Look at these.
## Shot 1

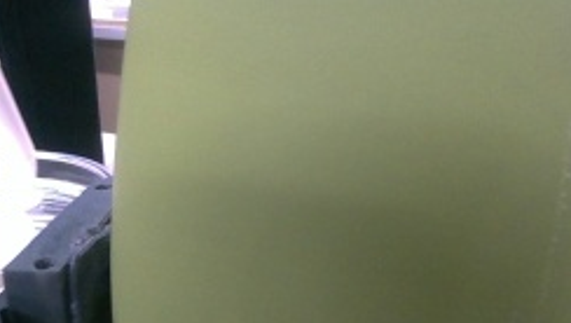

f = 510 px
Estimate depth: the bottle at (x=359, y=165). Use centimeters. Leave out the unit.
5.5

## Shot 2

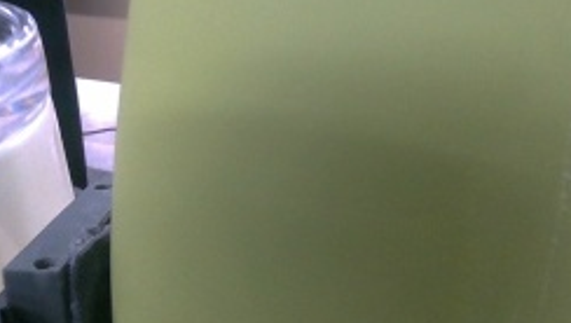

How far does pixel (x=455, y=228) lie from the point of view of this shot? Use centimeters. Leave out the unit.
5.5

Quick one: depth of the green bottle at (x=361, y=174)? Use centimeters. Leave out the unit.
5.4

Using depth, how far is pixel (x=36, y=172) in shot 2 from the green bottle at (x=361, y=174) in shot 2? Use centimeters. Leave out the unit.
6.6

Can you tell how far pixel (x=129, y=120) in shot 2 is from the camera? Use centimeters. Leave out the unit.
6.3

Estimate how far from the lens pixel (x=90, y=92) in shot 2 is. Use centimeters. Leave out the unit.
172.7

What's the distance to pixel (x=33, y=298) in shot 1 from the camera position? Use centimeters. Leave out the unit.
7.1

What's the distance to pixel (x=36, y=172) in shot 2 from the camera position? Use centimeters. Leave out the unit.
9.3

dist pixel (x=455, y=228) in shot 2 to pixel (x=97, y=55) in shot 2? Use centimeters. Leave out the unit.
181.9

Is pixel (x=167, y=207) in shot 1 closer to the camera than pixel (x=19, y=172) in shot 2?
Yes.

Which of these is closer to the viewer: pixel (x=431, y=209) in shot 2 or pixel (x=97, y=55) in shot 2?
pixel (x=431, y=209) in shot 2

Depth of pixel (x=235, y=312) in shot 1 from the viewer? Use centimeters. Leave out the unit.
6.1

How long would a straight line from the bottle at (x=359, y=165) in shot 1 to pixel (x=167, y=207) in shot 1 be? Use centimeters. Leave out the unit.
2.4

